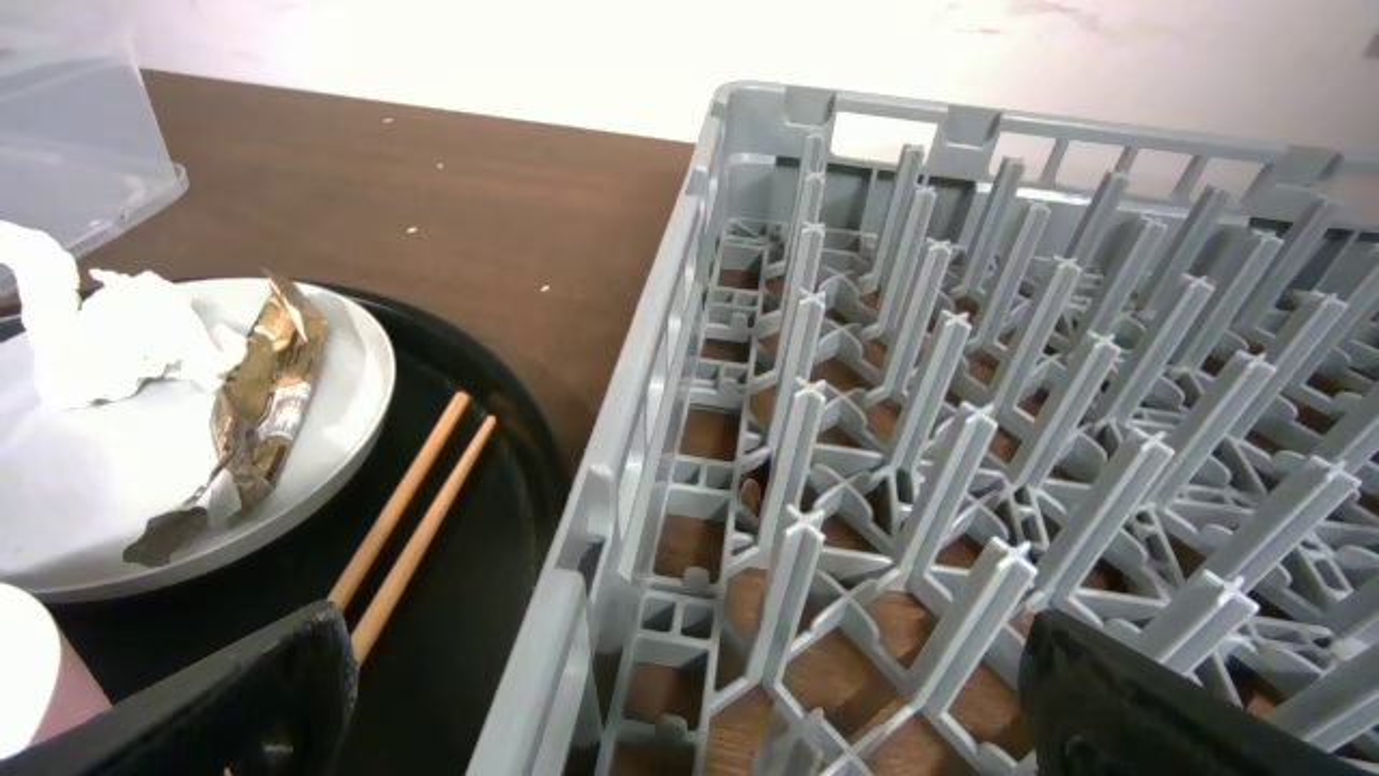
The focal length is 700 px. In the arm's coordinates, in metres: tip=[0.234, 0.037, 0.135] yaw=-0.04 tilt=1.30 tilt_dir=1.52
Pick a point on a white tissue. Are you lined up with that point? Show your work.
White tissue: at (113, 343)
Where the gripper would land if lowered vertically: below the picture
Offset right in the picture ≈ -0.242 m
Offset up in the picture ≈ 0.186 m
Picture right, in the arm's axes = (cos(yaw), sin(yaw)) = (cos(-0.04), sin(-0.04)) = (0.999, -0.040)
Picture up, in the arm's axes = (-sin(yaw), cos(yaw)) = (0.040, 0.999)
Move = offset right × picture right + offset up × picture up = -0.242 × (0.999, -0.040) + 0.186 × (0.040, 0.999) = (-0.234, 0.195) m
Goal = tip + move = (0.234, 0.037) + (-0.234, 0.195) = (0.000, 0.232) m
Length of the move = √((-0.234)² + 0.195²) = 0.305 m
Lined up (within 0.02 m)? 0.305 ≥ 0.02, so no
